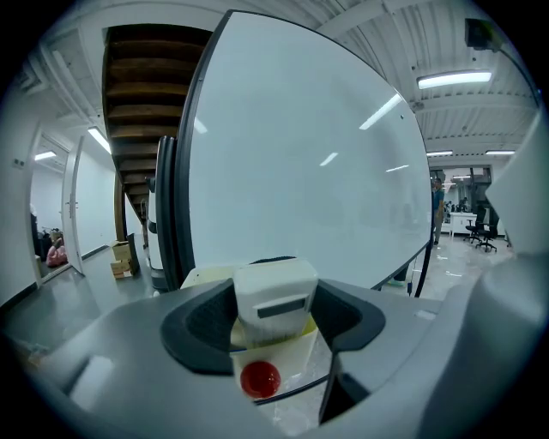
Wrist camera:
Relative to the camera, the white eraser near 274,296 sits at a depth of seven centimetres.
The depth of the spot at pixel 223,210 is seventeen centimetres.
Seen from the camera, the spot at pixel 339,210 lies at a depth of twenty-three centimetres.
